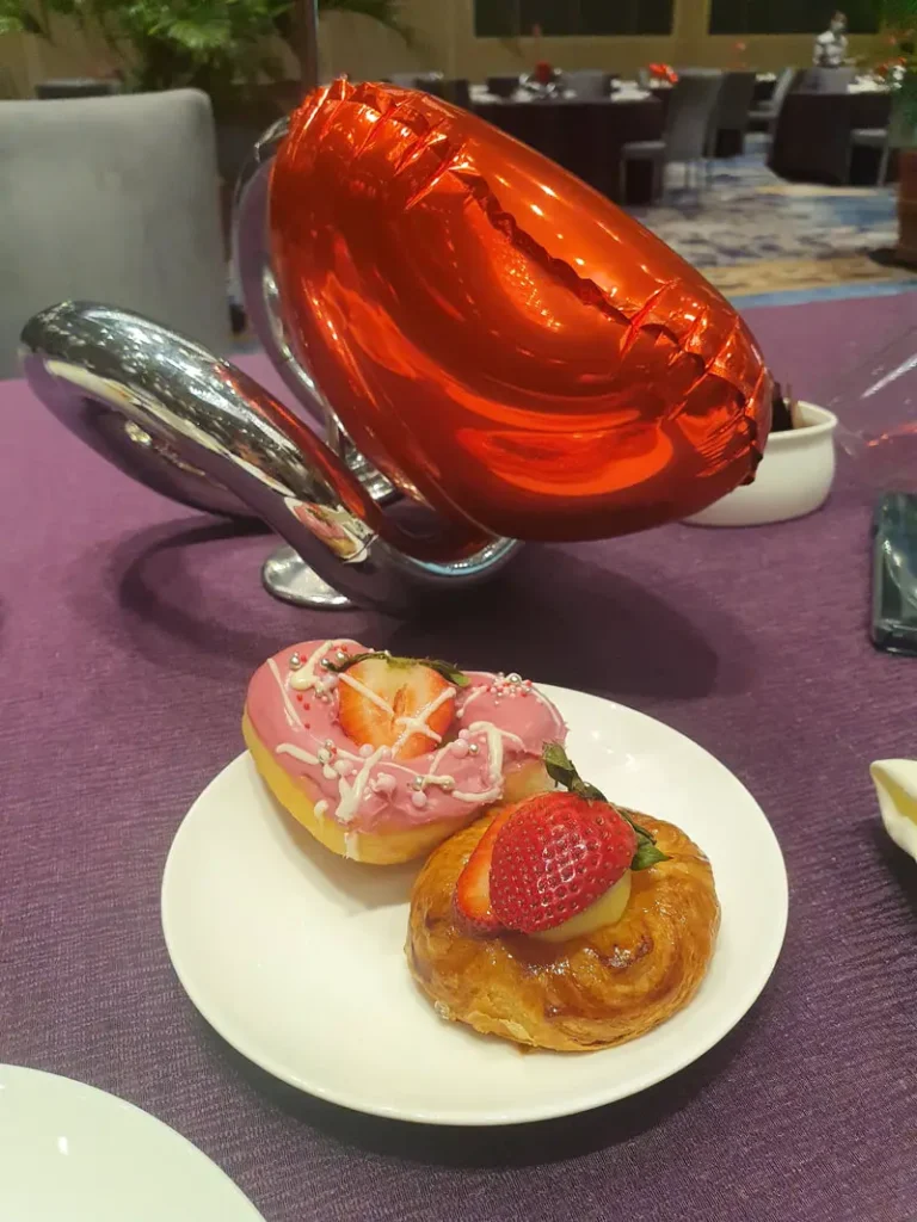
width of the white ceramic plate at x=349, y=939? Answer in cm.
~17.4cm

Measure the width of the sliced strawberry at x=557, y=861 from the image. Answer in cm.
~3.2cm

Would you say the white bowl at x=782, y=476 or the sliced strawberry at x=557, y=861 is farther from the camera?
the white bowl

